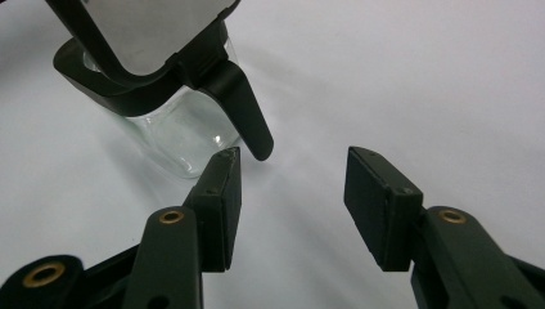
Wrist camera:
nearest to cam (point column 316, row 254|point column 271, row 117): point column 316, row 254
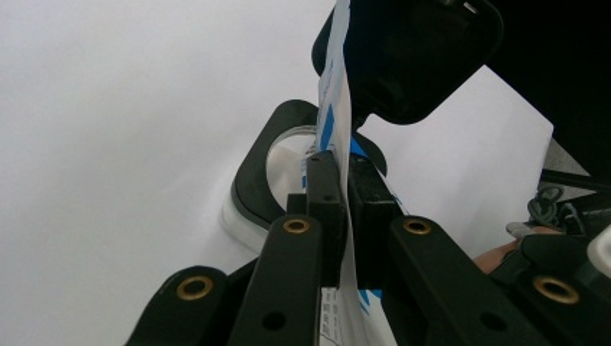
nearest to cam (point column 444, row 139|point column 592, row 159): point column 444, row 139
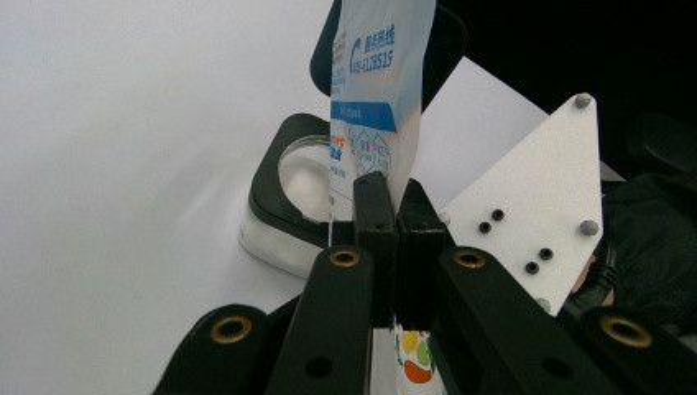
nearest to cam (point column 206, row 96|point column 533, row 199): point column 533, row 199
